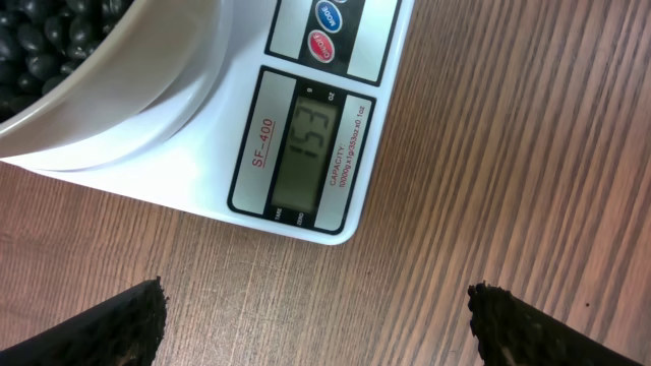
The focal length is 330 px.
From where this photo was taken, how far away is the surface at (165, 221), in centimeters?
Around 17.4 centimeters.
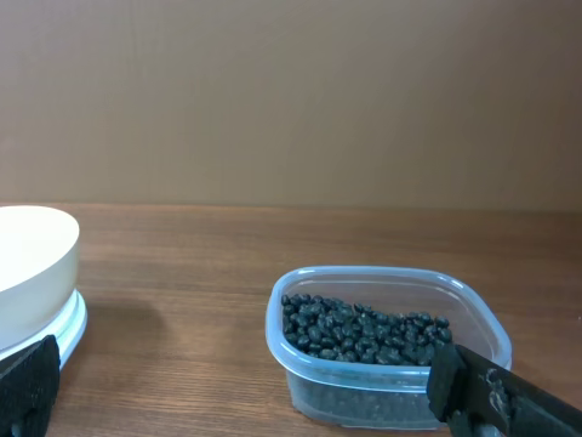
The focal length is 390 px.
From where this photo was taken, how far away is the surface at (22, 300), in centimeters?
Around 26.1 centimeters.
